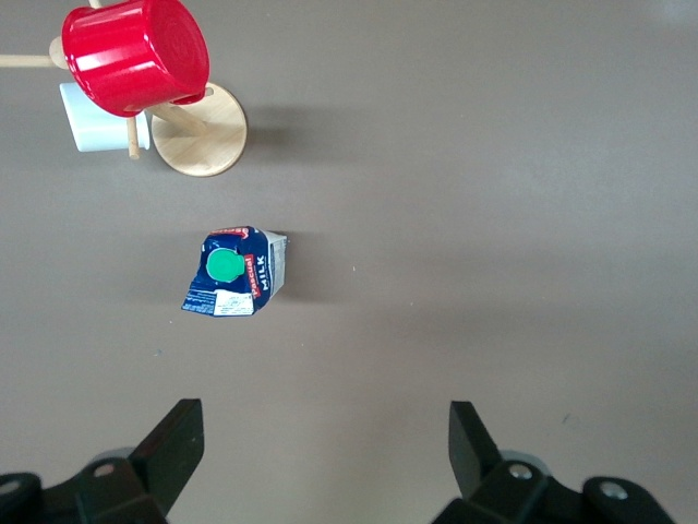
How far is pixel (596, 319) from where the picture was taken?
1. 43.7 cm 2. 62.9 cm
2.
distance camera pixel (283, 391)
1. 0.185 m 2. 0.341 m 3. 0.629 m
3.
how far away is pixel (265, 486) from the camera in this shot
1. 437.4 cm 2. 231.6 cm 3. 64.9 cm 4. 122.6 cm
3.
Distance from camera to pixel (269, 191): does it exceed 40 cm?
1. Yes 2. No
1.
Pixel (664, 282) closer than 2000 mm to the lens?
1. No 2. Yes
2.
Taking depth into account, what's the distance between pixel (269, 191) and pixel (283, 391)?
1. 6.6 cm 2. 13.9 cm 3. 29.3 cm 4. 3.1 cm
3.
